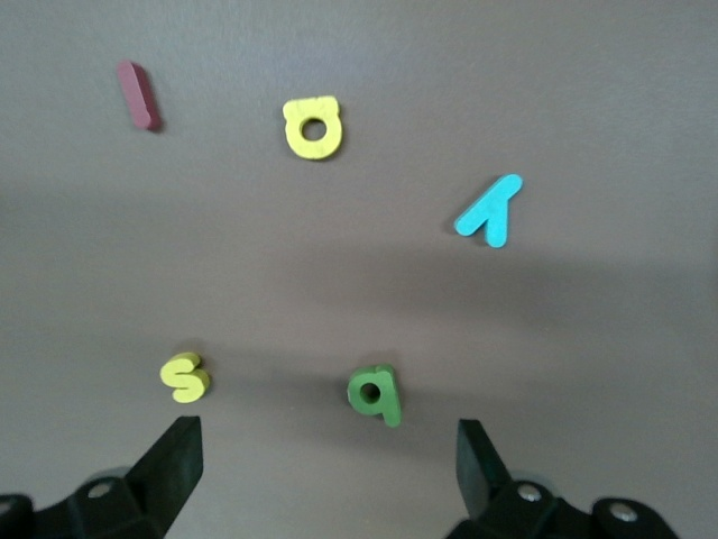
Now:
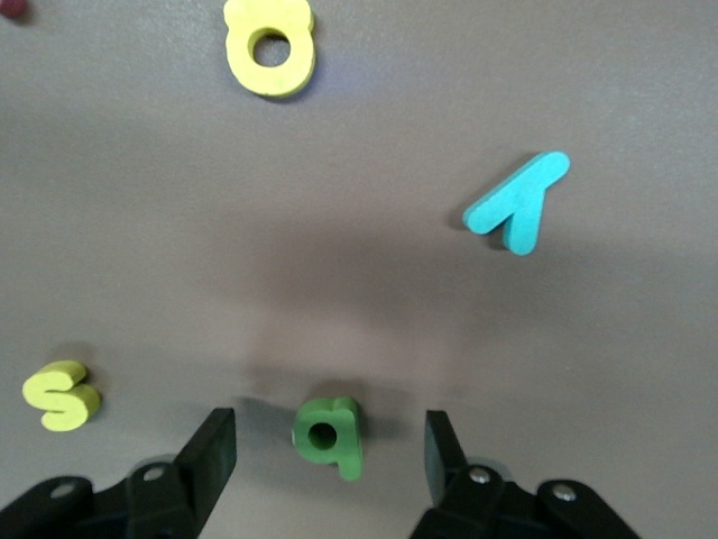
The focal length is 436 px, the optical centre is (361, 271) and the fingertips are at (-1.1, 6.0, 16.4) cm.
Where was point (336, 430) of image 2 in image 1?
[379, 388]
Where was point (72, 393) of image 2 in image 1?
[193, 374]
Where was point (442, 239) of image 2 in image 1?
[441, 242]
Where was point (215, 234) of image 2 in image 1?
[284, 254]
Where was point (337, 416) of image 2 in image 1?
[379, 376]
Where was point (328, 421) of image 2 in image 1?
[373, 381]
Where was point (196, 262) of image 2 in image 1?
[272, 275]
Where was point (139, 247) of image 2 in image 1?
[233, 268]
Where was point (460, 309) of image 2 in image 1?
[461, 292]
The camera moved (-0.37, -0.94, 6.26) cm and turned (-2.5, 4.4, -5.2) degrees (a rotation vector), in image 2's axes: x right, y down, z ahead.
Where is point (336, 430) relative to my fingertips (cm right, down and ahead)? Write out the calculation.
Match in image 1: (379, 388)
Lens distortion: small
Without the rotation = (379, 388) rotated by (2.5, -4.4, 5.2) degrees = (336, 368)
Disparity in y = 368 - 430 = -62 px
Pixels from centre = 368 - 271 = 97 px
Depth = (focal length * move down - pixels from centre * move ahead) / disparity = (436 * (-0.94) - 97 * 6.26) / (-62) = (-409.84 - 607.22) / (-62) = -1017.06 / (-62) = 16.4 cm
Right of the camera = (x - centre x) * depth / focal length = (336 - 361) * 16.4 / 436 = -0.9 cm
Down from the camera = (y - centre y) * depth / focal length = (430 - 271) * 16.4 / 436 = 6.0 cm
Offset = (right, down, depth) - fingertips = (-0.9, 6.0, 16.4) - (-1.1, 6.0, 16.4) = (0.2, 0.0, 0.0) cm
Between the fingers? yes
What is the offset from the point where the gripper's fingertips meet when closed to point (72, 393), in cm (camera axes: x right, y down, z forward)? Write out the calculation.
Match in image 1: (193, 374)
Lens distortion: small
Without the rotation = (193, 374) rotated by (2.5, -4.4, 5.2) degrees = (147, 340)
Disparity in x = 147 - 72 = 75 px
Pixels from centre = 147 - 361 = -214 px
Depth = (focal length * move right - pixels from centre * move ahead) / disparity = (436 * (-0.37) - (-214) * 6.26) / 75 = (-161.32 - (-1339.64)) / 75 = 1178.32 / 75 = 15.7 cm
Right of the camera ~ -10.6 cm
Down from the camera ~ 4.5 cm
Offset = (right, down, depth) - fingertips = (-10.6, 4.5, 15.7) - (-1.1, 6.0, 16.4) = (-9.5, -1.5, -0.7) cm
Between the fingers? no
